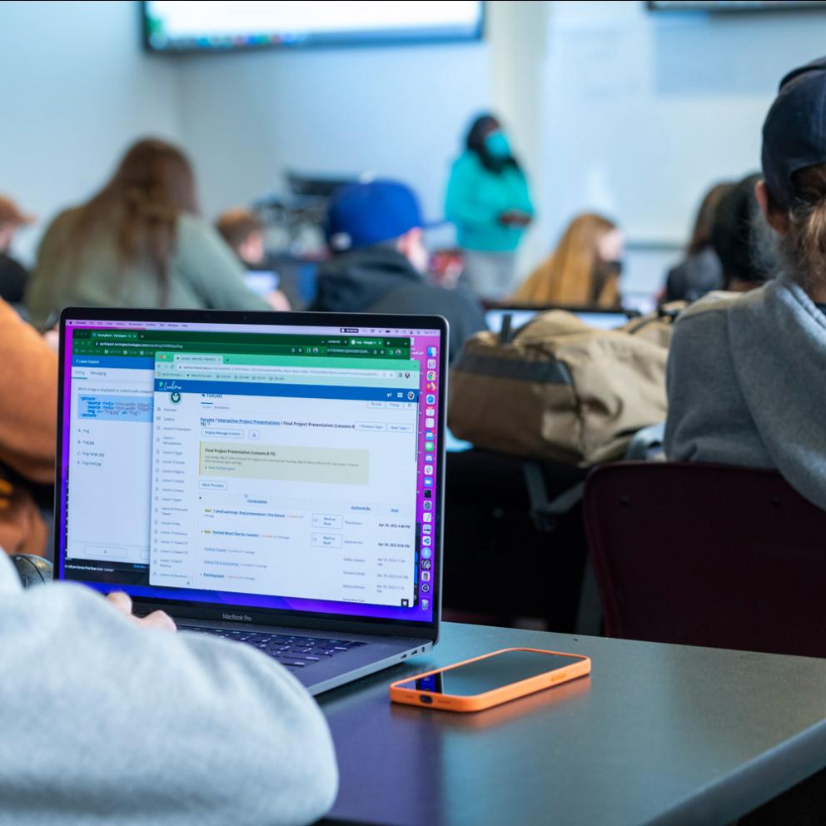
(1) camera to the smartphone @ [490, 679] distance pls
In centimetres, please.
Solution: 153.6
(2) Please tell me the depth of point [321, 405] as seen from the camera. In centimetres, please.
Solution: 164.5
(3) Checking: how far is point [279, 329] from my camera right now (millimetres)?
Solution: 1664
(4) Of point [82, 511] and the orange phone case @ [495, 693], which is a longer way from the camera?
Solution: point [82, 511]
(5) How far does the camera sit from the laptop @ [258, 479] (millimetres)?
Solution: 1660
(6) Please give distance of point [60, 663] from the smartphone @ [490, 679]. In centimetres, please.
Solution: 43.0
